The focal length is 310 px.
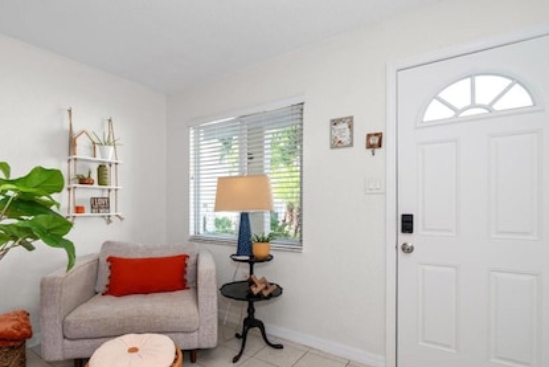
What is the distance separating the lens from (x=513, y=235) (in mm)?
1814

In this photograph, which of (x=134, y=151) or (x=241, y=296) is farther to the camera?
(x=134, y=151)

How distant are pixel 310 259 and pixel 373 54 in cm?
151

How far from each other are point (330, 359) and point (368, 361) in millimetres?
258

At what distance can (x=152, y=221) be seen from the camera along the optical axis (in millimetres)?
3136

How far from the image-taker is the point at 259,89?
2745 mm

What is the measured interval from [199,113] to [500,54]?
234 centimetres

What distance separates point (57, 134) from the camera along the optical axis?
242cm

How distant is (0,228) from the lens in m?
0.56

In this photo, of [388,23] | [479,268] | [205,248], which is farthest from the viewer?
[205,248]

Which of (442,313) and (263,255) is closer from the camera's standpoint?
(442,313)

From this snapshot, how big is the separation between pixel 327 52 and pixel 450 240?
1.55 metres

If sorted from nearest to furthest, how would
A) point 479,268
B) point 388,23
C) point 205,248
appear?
point 479,268
point 388,23
point 205,248

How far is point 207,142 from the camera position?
10.2ft

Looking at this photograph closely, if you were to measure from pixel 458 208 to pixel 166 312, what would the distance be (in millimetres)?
1907

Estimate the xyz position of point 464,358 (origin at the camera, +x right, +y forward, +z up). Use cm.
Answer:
(111, 187, -104)

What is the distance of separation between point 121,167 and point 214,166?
89cm

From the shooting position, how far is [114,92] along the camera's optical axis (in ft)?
9.38

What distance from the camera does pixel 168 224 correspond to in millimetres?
3266

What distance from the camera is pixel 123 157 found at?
9.48 ft

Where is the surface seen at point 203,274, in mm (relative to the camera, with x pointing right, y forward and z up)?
(-499, 2039, -630)

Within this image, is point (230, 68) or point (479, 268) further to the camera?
point (230, 68)

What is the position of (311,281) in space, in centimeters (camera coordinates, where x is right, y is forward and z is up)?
(27, 240, -77)
